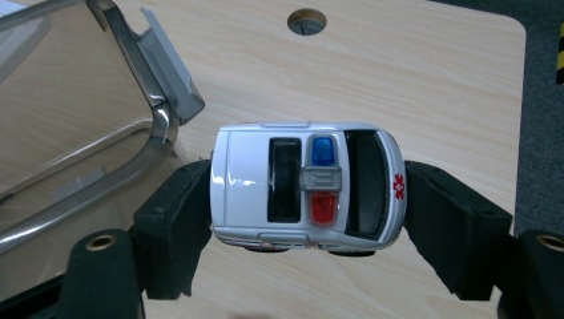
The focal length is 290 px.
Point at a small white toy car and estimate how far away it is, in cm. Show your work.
Pixel: (290, 176)
Endpoints: (210, 189), (405, 189)
Apparent size = 405 - 210 = 195 px
True size ≈ 5.3 cm
Depth = focal length · true size / apparent size = 290 · 5.3 / 195 = 7.9 cm
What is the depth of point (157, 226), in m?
0.06
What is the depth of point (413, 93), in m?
0.31
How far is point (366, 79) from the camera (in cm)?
32.1
